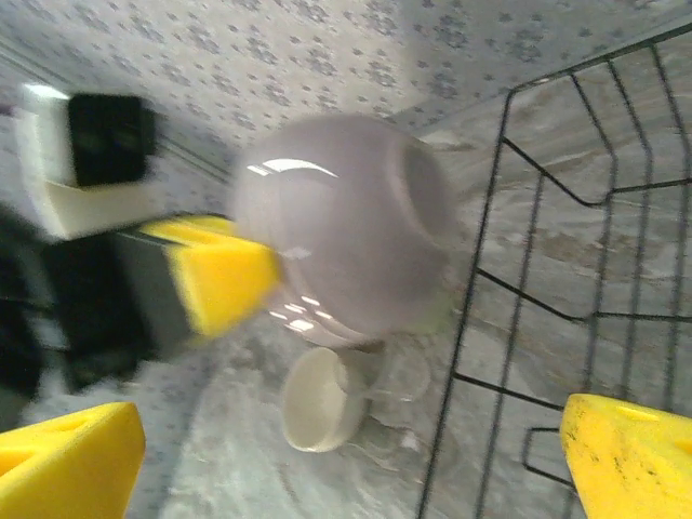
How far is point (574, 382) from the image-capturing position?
1.113 feet

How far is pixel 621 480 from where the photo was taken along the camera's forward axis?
0.247ft

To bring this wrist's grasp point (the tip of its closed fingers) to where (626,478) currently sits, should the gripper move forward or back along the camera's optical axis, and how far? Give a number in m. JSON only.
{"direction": "back", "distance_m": 0.020}

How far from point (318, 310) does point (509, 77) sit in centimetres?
49.1

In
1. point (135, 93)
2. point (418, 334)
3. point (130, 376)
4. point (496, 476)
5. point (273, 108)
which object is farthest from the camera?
point (135, 93)

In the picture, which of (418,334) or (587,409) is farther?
(418,334)

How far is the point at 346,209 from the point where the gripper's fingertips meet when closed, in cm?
8.6

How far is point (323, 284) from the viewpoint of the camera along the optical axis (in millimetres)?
163

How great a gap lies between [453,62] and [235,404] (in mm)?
616

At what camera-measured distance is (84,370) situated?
0.18 metres

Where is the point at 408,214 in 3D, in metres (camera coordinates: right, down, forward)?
(0.024, -0.018, 0.167)

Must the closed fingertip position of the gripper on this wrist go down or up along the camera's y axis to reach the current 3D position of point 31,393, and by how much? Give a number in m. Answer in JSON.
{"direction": "down", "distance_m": 0.040}

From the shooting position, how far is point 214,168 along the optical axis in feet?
3.02

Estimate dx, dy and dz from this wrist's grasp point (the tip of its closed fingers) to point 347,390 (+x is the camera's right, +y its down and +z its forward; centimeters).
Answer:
(-0.1, 10.4, 35.7)

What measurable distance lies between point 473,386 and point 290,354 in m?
0.32

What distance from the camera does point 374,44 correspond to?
53.9 centimetres

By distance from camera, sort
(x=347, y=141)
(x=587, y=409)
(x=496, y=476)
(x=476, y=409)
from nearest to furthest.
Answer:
(x=587, y=409) < (x=347, y=141) < (x=496, y=476) < (x=476, y=409)

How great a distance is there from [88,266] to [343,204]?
112mm

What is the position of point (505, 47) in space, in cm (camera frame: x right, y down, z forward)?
(18.7, -25.2, 49.4)

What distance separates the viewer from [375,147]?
0.17 meters

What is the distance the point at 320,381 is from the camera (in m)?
0.53

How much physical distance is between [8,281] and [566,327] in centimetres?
39.4

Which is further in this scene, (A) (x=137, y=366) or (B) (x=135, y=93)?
(B) (x=135, y=93)

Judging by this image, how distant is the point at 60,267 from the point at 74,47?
702 millimetres

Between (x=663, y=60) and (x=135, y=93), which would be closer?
(x=663, y=60)

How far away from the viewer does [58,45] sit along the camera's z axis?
2.249 feet

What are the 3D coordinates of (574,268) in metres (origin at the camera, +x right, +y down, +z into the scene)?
(0.204, 0.008, 0.376)
